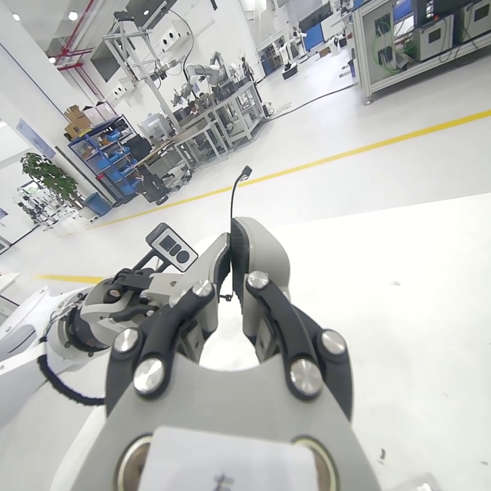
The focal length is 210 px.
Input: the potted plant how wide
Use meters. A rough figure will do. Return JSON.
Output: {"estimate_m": 0.6}
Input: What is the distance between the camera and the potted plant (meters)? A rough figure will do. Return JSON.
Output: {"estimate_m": 4.5}
